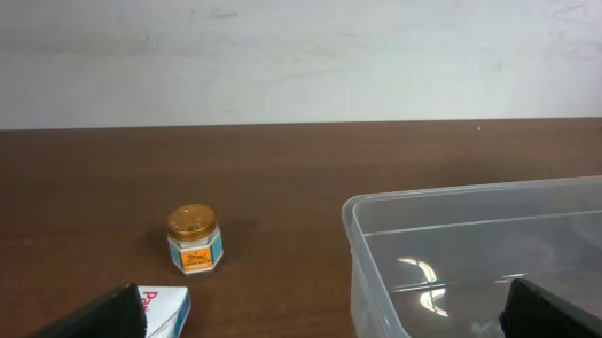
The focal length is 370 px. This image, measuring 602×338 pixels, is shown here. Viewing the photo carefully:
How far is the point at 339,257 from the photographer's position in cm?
34.9

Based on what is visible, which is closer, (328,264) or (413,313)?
(413,313)

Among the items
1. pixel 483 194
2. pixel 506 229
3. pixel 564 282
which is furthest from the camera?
pixel 564 282

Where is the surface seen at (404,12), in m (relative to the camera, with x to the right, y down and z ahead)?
(0.159, -0.242, 0.561)

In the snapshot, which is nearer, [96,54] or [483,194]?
[483,194]

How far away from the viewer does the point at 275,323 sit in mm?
287

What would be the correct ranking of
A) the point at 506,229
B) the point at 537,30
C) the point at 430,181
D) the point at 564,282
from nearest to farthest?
the point at 506,229 → the point at 564,282 → the point at 430,181 → the point at 537,30

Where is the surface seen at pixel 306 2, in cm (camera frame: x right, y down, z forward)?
(0.9, -24.4, 54.5)

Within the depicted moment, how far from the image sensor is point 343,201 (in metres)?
0.431

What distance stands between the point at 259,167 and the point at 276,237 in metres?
0.146

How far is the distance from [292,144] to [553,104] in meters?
0.499

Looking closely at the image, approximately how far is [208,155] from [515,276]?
0.399m

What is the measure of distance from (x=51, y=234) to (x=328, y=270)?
27.5cm

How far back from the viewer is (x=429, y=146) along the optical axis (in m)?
0.558

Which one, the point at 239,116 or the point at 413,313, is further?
the point at 239,116

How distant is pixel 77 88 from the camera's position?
22.58 inches

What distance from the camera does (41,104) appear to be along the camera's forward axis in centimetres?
58.0

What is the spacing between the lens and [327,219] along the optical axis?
1.315ft

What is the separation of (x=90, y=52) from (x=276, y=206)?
368mm

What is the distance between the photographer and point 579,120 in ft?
2.154

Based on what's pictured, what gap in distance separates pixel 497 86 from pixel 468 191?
17.87 inches

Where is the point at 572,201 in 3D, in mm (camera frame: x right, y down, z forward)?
(224, 27, 289)

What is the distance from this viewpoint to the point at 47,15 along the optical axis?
52.4 cm
